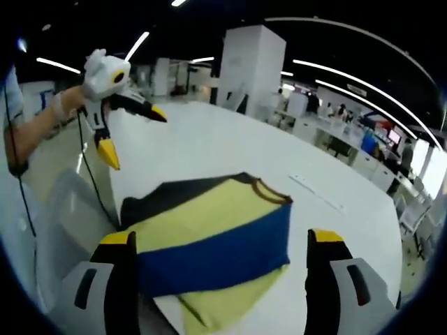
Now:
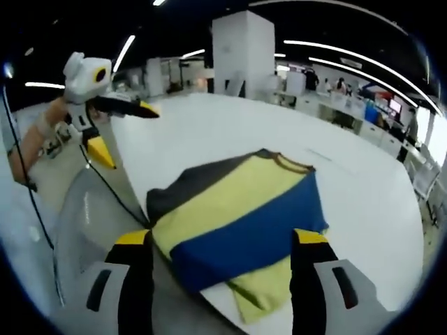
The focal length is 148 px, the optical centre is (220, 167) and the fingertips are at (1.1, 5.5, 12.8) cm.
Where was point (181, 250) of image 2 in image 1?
[142, 260]
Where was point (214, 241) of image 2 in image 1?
[173, 258]
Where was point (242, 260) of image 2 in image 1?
[194, 279]
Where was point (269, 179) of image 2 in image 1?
[241, 205]
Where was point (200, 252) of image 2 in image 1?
[158, 265]
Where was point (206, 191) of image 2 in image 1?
[177, 208]
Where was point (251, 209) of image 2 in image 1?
[216, 233]
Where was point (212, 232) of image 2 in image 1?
[173, 248]
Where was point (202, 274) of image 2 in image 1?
[158, 285]
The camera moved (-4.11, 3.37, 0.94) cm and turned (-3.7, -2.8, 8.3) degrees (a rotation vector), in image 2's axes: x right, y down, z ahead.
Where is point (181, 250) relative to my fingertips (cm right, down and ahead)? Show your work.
Match in image 1: (142, 260)
Lens distortion: too large to triangulate
Depth: about 20.8 cm
Right of the camera: about -6.3 cm
Down from the camera: about 13.3 cm
From the fingertips = (right, down, depth) - fingertips = (-6.3, 13.3, 20.8) - (1.1, 5.5, 12.8) = (-7.4, 7.8, 8.0) cm
Between the fingers? no
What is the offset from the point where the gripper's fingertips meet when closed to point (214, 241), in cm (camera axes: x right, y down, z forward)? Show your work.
Match in image 1: (173, 258)
Lens distortion: too large to triangulate
Depth: about 22.9 cm
Right of the camera: about -1.0 cm
Down from the camera: about 12.6 cm
From the fingertips = (right, down, depth) - fingertips = (-1.0, 12.6, 22.9) - (1.1, 5.5, 12.8) = (-2.1, 7.1, 10.1) cm
Between the fingers? no
